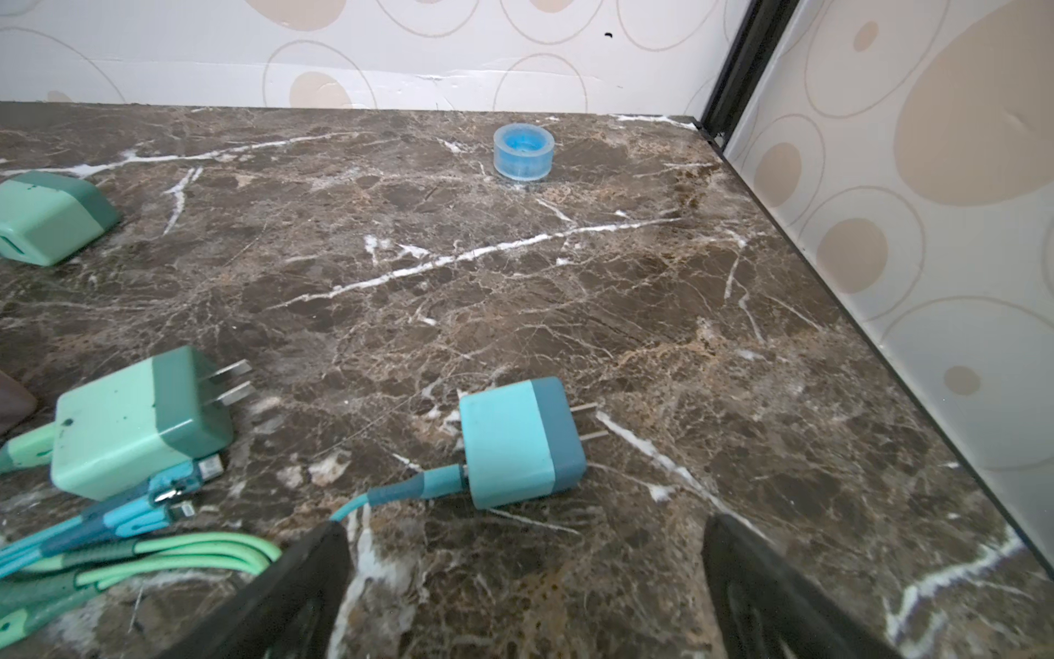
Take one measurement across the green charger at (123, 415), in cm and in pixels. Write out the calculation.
Actual size ≈ 4.2 cm
Edges: (107, 376), (149, 476)
Size in pixels = √((149 - 107)² + (476 - 376)²) = 108 px
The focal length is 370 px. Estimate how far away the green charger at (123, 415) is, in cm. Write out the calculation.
Distance = focal length · actual size / size in pixels = 370 · 4.2 / 108 = 14.4 cm
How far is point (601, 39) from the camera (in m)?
0.364
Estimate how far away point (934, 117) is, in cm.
24.7
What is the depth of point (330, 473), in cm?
15.7
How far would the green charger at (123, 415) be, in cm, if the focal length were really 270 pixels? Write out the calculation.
Distance = focal length · actual size / size in pixels = 270 · 4.2 / 108 = 10.5 cm
